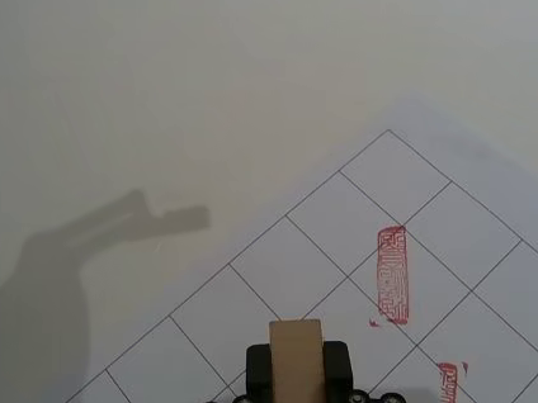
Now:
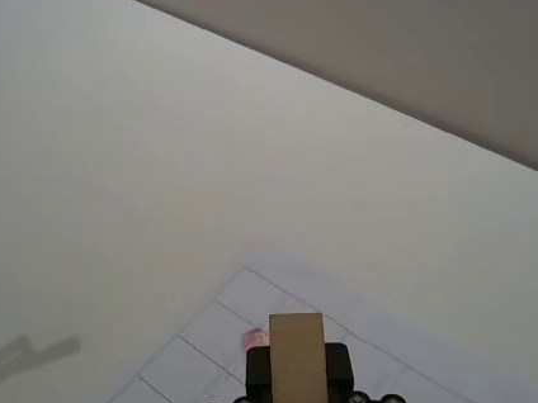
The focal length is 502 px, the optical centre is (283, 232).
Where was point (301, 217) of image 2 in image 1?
[531, 75]
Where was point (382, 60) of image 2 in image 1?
out of view
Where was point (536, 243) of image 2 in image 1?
out of view
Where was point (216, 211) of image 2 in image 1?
[402, 45]
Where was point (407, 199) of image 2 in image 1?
out of view
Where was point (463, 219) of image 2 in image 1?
out of view
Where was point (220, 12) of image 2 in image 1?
out of view
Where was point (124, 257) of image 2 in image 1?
[266, 96]
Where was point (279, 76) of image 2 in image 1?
out of view
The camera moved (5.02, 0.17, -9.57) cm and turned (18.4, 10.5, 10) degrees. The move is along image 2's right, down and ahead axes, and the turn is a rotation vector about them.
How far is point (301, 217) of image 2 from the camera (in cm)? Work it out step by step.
In image 1: (531, 75)
Lens distortion: small
Without the rotation = (531, 75) rotated by (-18.4, -10.5, -10) degrees = (401, 217)
Disparity in x = 401 - 301 = 100 px
Pixels from centre = 401 - 283 = 118 px
Depth = (focal length * move right - pixels from centre * move ahead) / disparity = (502 * 5.02 - 118 * (-9.57)) / 100 = (2520.04 - (-1129.26)) / 100 = 3649.3 / 100 = 36.5 cm
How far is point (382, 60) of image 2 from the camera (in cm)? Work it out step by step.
In image 1: out of view, so can't triangulate
Depth by eye: about 41.7 cm
